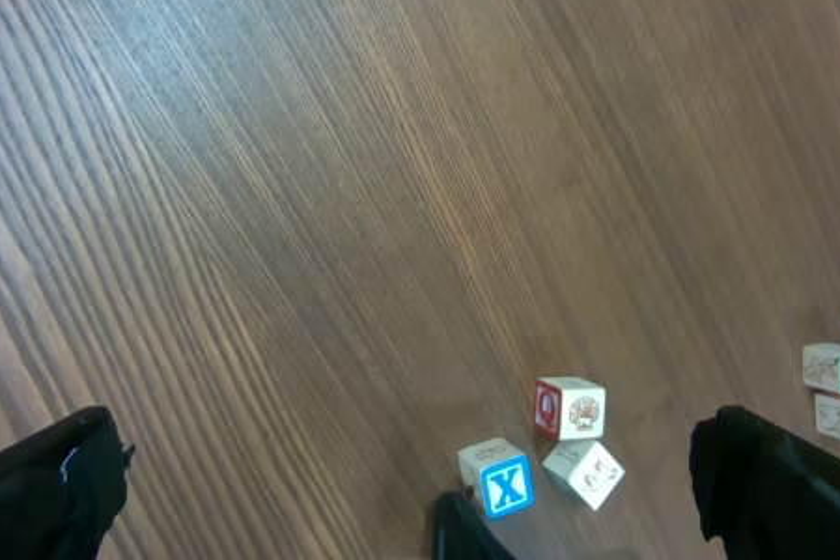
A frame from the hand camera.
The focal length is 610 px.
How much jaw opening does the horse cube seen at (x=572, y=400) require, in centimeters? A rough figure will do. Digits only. 4
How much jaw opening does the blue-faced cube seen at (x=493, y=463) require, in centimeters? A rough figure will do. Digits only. 3
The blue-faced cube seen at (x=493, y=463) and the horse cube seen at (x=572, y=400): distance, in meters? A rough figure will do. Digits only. 0.06
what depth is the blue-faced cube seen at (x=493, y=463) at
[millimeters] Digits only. 335
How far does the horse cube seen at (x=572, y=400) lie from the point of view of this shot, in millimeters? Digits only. 350
